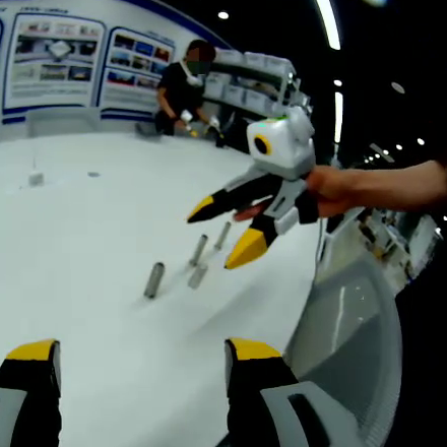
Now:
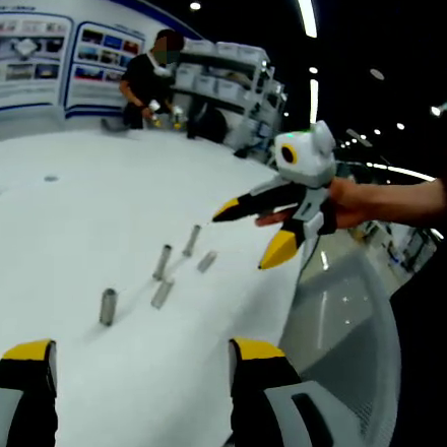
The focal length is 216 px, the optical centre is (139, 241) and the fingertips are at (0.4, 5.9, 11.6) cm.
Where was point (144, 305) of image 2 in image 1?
[182, 285]
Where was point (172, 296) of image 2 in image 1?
[205, 280]
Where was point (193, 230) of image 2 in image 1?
[224, 226]
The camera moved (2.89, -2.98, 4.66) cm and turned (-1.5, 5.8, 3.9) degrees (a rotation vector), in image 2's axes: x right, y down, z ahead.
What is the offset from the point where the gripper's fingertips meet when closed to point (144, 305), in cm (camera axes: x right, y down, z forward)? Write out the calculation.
In image 1: (182, 285)
Lens distortion: small
Corrected for the turn = (182, 285) rotated by (1.5, -5.8, -3.9) degrees = (162, 276)
Parallax in y = 276 − 305 = -29 px
Pixels from centre = 276 − 241 = 35 px
Depth = (focal length × move down − pixels from centre × move ahead) ÷ parallax = (216 × (-2.98) − 35 × 4.66) ÷ (-29) = (-643.68 − 163.1) ÷ (-29) = -806.78 ÷ (-29) = 27.8 cm
Right of the camera ≈ 0.7 cm
Down from the camera ≈ 8.4 cm
Offset = (right, down, depth) − fingertips = (0.7, 8.4, 27.8) − (0.4, 5.9, 11.6) = (0.3, 2.5, 16.2) cm
Between the fingers? no
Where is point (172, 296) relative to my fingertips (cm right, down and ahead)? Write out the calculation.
In image 1: (205, 280)
Lens distortion: small
Corrected for the turn = (205, 280) rotated by (1.5, -5.8, -3.9) degrees = (184, 270)
Parallax in y = 270 − 296 = -26 px
Pixels from centre = 270 − 241 = 29 px
Depth = (focal length × move down − pixels from centre × move ahead) ÷ parallax = (216 × (-2.98) − 29 × 4.66) ÷ (-26) = (-643.68 − 135.14) ÷ (-26) = -778.82 ÷ (-26) = 30.0 cm
Right of the camera ≈ 4.8 cm
Down from the camera ≈ 7.9 cm
Offset = (right, down, depth) − fingertips = (4.8, 7.9, 30.0) − (0.4, 5.9, 11.6) = (4.4, 2.0, 18.4) cm
Between the fingers? no
